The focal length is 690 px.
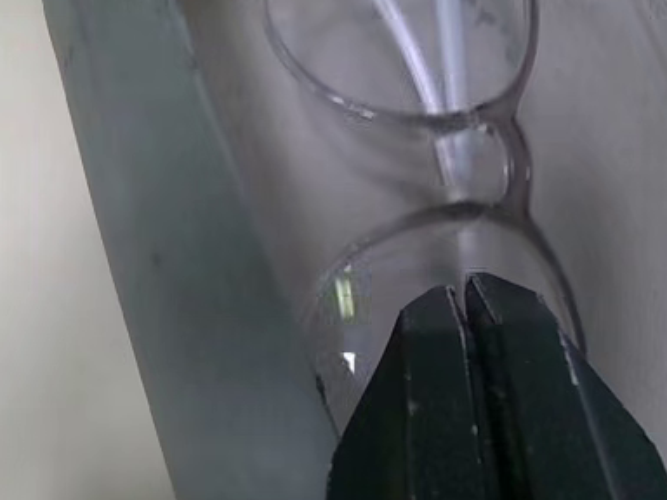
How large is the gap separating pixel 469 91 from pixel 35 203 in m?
0.085

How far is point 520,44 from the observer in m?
0.141

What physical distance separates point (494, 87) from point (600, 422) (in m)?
0.097

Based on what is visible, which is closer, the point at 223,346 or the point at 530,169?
the point at 223,346

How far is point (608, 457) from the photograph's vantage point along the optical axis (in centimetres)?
5.8

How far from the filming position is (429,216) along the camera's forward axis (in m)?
0.133

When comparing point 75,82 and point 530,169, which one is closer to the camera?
point 75,82

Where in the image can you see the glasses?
(410, 25)

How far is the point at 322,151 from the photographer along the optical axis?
13.3 centimetres

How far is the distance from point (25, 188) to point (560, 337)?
0.089 meters

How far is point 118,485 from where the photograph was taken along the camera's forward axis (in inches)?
4.00

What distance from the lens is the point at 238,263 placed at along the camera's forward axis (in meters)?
0.088

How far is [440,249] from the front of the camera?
0.132 m

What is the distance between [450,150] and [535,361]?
0.078m

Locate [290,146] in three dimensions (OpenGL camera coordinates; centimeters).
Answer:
(-0.8, 2.0, -13.3)

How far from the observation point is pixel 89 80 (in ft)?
0.354

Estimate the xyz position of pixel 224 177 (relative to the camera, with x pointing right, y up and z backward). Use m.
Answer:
(-0.014, 0.009, -0.090)

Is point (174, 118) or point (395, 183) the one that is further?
point (395, 183)
